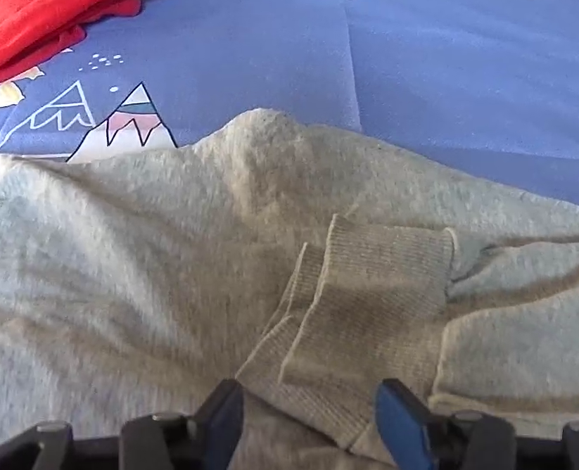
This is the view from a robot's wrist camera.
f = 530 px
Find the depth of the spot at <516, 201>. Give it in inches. About 10.0 inches
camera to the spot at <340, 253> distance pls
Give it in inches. About 8.3 inches
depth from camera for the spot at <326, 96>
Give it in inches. About 13.7 inches
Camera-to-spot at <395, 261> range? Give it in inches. About 8.2 inches
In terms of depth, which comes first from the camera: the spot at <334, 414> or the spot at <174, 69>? The spot at <334, 414>
